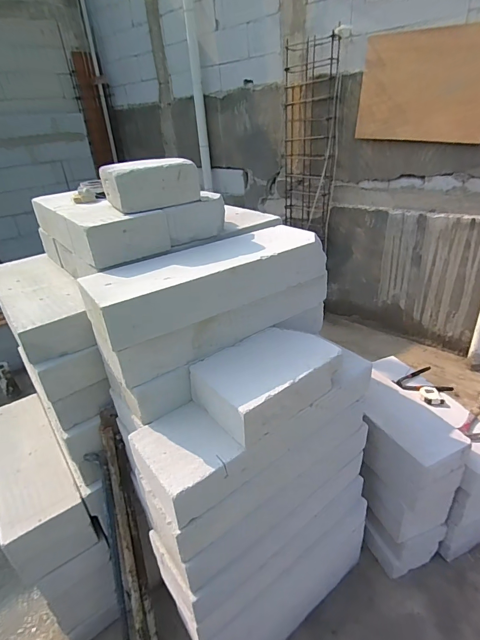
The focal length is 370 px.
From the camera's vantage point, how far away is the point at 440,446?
1.11 metres

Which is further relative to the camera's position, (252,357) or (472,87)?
(472,87)

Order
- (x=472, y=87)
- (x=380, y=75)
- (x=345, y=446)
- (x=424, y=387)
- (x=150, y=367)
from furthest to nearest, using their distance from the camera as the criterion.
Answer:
1. (x=380, y=75)
2. (x=472, y=87)
3. (x=424, y=387)
4. (x=345, y=446)
5. (x=150, y=367)

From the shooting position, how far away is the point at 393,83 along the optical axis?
2.19 m

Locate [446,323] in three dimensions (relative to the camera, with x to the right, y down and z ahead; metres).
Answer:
(1.394, 0.024, 2.483)

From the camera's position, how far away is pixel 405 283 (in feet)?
8.63

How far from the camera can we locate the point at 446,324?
2.48 meters

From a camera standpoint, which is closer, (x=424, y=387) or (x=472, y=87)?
(x=424, y=387)

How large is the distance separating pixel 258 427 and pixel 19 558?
826mm

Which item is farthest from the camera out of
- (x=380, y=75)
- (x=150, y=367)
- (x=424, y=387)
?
(x=380, y=75)

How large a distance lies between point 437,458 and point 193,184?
1042 mm

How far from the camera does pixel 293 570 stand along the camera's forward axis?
1.11 m

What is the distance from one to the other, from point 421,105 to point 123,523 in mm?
2546

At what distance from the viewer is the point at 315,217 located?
2833mm

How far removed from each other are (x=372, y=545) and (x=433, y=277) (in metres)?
1.76

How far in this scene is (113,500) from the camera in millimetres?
1053

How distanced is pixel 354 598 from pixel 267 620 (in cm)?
34.0

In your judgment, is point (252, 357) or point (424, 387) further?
point (424, 387)

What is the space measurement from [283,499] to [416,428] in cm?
52.3

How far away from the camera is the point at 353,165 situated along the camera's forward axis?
8.390 feet

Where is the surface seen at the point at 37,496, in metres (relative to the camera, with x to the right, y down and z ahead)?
(-0.619, 0.541, 1.130)

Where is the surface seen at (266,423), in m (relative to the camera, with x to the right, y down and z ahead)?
(0.055, 0.214, 0.761)

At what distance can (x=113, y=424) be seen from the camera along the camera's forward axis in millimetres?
1018
